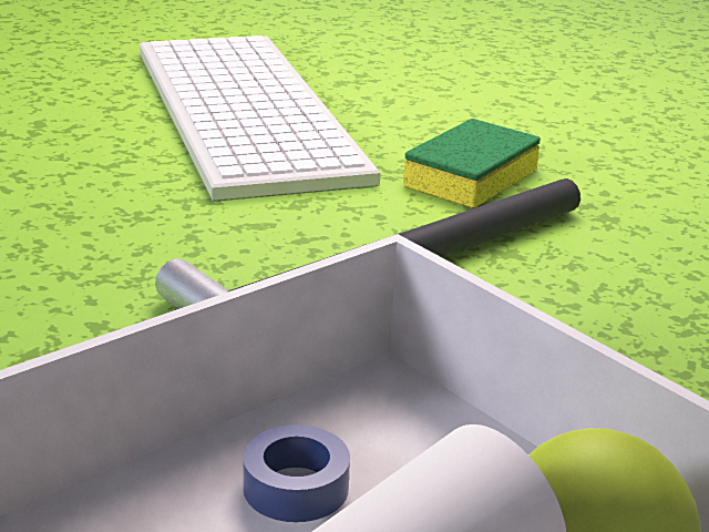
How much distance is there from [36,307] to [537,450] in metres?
0.361

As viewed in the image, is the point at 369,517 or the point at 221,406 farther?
the point at 221,406

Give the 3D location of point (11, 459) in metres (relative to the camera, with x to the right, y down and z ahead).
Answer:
(-0.156, 0.088, 0.540)

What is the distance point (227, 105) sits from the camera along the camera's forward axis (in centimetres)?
101.4

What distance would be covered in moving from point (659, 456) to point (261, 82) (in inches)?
26.15

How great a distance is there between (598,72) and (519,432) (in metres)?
0.648

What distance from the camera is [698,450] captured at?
1.735 feet

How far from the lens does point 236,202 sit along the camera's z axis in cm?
87.3

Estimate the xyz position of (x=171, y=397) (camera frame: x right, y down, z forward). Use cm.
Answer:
(-9.1, 6.5, 59.0)

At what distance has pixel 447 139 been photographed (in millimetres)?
924

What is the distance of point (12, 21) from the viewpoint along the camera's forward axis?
1259 mm

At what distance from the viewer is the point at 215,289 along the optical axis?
0.699 metres

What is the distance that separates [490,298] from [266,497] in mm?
155

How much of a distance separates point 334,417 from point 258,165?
0.313m

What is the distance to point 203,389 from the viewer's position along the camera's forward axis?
60.2cm

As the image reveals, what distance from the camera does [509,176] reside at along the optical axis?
2.980 feet

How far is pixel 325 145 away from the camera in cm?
93.4

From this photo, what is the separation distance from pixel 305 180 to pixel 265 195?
0.105ft

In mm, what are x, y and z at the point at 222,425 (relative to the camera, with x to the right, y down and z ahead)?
(-69, 83, 618)
